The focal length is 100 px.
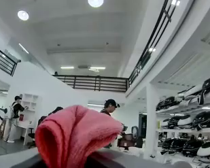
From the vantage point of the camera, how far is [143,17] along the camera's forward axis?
3.82 metres

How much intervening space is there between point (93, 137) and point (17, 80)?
5202 mm

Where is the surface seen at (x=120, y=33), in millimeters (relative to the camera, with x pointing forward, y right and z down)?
(5765, 979, -2808)

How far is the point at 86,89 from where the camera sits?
5472 millimetres

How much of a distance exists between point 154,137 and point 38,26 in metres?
7.15

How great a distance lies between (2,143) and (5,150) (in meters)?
0.62

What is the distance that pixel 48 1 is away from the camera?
361.2 centimetres

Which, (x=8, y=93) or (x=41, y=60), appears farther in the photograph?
(x=41, y=60)

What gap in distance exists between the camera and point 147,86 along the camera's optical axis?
3.09 metres

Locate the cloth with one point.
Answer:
(65,156)

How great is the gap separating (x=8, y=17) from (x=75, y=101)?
570.5cm

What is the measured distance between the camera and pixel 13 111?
2.42 meters

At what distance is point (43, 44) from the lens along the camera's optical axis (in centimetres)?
593.9

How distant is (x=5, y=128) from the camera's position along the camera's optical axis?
2.21 meters

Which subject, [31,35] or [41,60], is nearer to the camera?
[31,35]

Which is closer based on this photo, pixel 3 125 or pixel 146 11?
pixel 3 125

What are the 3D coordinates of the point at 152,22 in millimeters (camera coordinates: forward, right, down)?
(3897, 2000, -2412)

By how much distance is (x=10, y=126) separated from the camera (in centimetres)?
232.4
